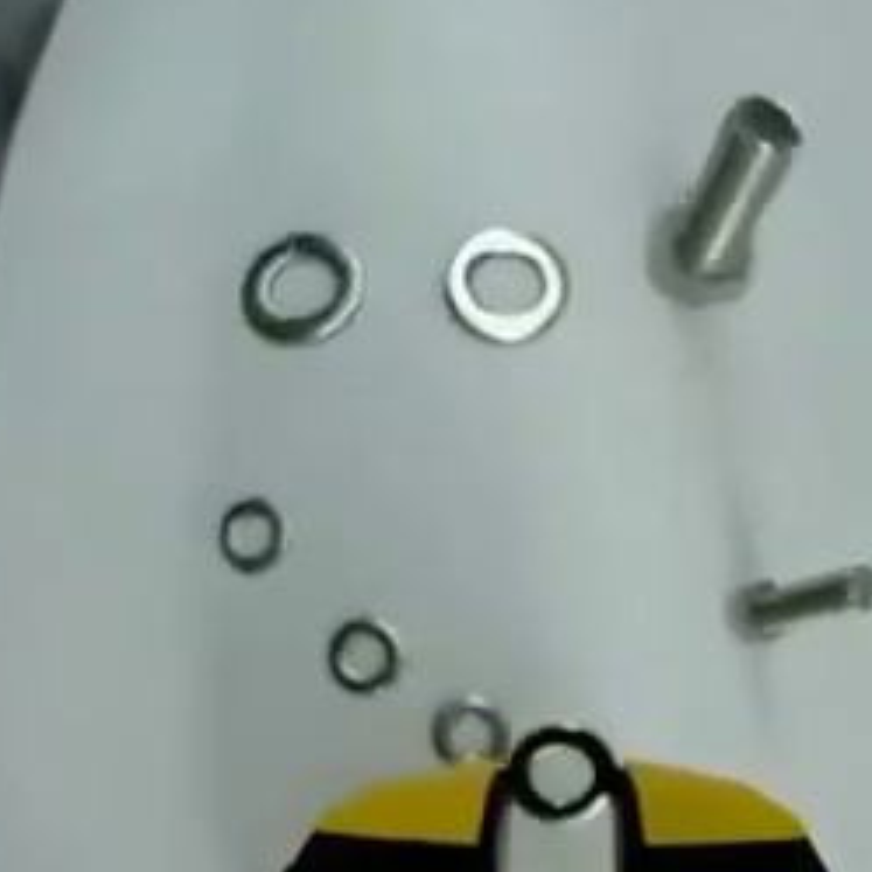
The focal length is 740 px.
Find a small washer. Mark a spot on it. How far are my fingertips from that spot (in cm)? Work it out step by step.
Where the fingertips would meet: at (559, 781), depth ≈ 12.5 cm
Small washer: at (499, 243), depth ≈ 21.6 cm
Ahead = object depth - fingertip depth = 21.6 - 12.5 = 9.1 cm
Right of the fingertips ≈ -1.6 cm
Down from the fingertips ≈ -12.1 cm
Straight-line distance = sqrt(ahead^2 + right^2 + down^2) = sqrt(9.1^2 + (-1.6)^2 + (-12.1)^2) = 15.2 cm
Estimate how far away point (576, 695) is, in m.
0.18
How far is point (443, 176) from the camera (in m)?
0.22
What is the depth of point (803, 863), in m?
0.08
